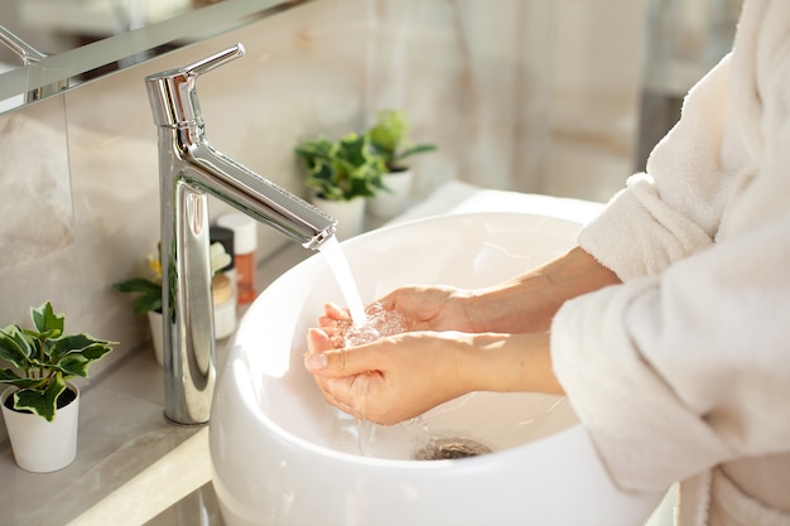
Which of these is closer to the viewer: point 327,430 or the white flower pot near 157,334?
Point 327,430 is closer.

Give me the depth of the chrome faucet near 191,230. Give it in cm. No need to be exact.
That's 126 cm.

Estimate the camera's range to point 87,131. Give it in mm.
It's about 1322 mm away.

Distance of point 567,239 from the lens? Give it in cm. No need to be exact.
Estimated at 135 cm.

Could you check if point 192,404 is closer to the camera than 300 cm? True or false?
true

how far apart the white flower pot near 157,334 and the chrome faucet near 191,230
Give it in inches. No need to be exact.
Somewhere around 7 in.

